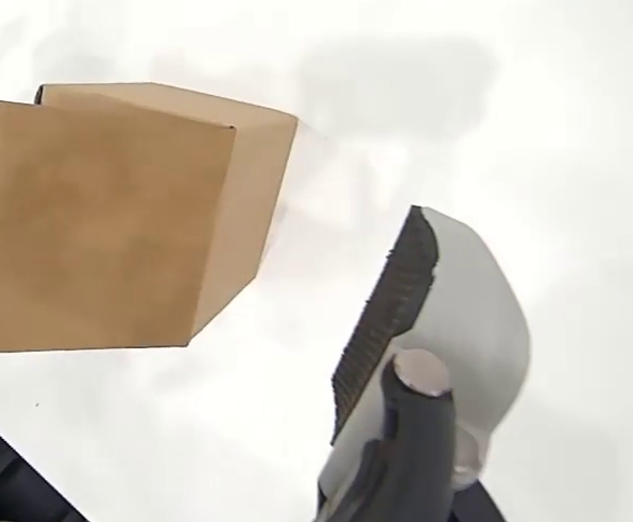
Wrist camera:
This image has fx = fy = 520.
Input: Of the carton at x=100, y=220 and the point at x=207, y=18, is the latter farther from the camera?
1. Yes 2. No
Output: 1
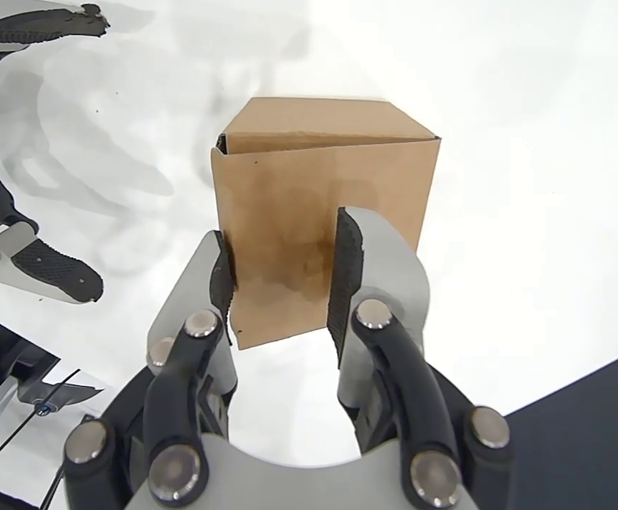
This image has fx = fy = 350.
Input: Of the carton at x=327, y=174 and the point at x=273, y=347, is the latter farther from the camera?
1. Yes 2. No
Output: 1
